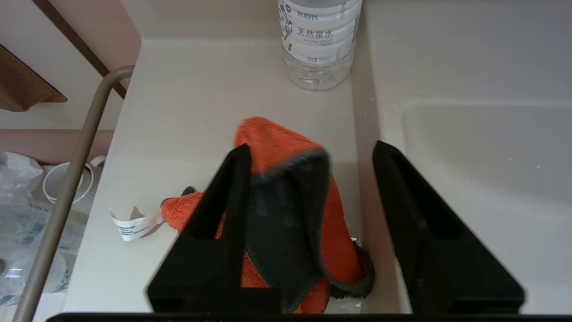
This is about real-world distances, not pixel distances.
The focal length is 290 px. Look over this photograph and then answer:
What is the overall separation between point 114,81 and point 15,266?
39.3 centimetres

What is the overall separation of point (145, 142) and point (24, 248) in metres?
0.430

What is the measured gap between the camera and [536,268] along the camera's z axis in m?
0.250

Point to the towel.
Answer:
(291, 209)

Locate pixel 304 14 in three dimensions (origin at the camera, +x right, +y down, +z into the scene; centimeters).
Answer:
(1.3, -10.9, 20.7)

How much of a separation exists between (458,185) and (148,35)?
35.1 centimetres

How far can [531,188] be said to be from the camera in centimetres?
26.7

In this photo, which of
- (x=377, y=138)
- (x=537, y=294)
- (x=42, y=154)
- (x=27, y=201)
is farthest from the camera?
(x=42, y=154)

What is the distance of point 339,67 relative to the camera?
257mm

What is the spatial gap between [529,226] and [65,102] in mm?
626

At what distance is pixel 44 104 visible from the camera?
467mm

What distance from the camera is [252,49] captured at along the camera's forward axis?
1.006ft

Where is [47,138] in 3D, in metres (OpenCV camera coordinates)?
(-0.513, -0.059, 0.617)

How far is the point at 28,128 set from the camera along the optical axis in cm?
54.3

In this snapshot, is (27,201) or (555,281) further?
(27,201)

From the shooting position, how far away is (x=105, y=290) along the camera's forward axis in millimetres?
209

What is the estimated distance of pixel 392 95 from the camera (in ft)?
0.676

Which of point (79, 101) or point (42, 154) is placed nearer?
point (79, 101)
